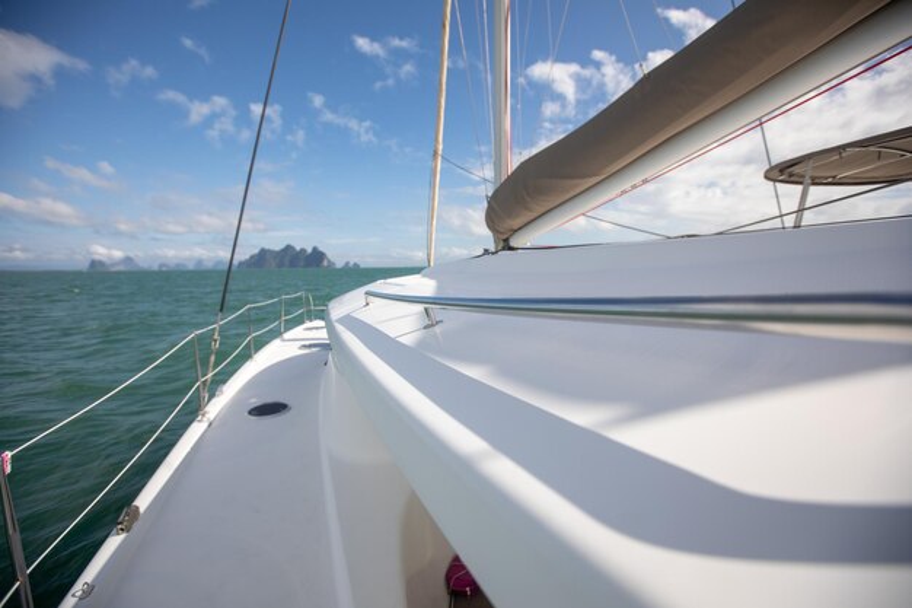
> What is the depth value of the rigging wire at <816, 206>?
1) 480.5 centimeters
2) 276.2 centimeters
1
